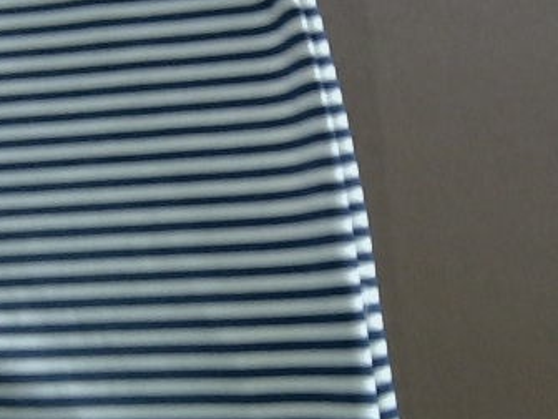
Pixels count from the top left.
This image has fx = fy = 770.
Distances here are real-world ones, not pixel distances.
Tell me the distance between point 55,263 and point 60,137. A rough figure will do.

3 cm

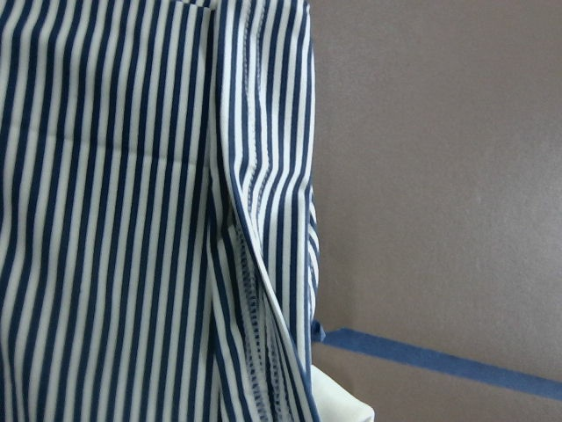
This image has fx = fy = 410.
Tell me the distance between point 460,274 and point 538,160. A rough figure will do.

9 cm

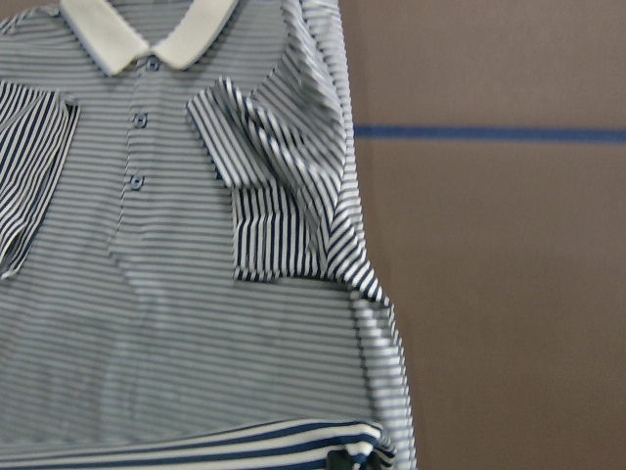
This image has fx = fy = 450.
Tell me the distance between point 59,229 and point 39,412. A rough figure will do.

15 cm

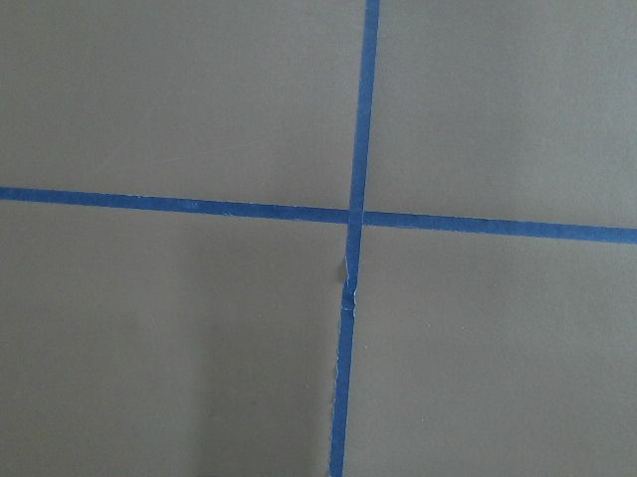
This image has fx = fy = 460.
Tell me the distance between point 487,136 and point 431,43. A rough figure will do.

8 cm

